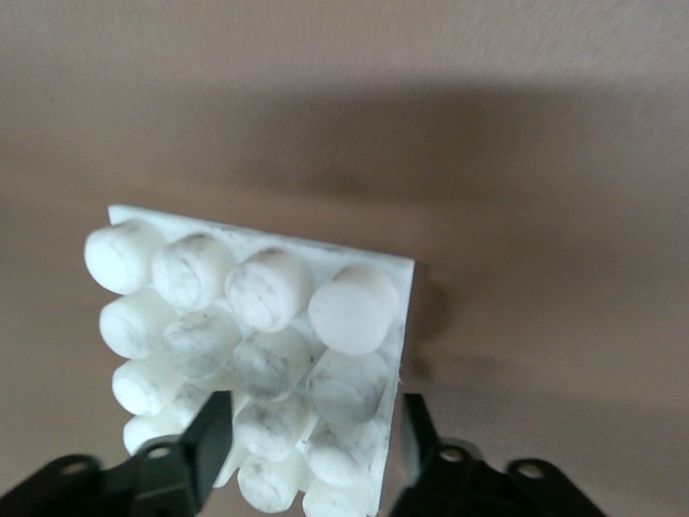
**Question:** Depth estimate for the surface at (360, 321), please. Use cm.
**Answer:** 13.2 centimeters

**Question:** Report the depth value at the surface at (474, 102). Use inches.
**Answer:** 4.9 inches

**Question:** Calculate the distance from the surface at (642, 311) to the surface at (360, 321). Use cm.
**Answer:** 9.0 centimeters

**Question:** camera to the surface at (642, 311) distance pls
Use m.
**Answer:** 0.131 meters

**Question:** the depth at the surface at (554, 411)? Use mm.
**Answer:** 153 millimeters

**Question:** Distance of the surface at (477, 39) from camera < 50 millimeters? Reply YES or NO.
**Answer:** NO

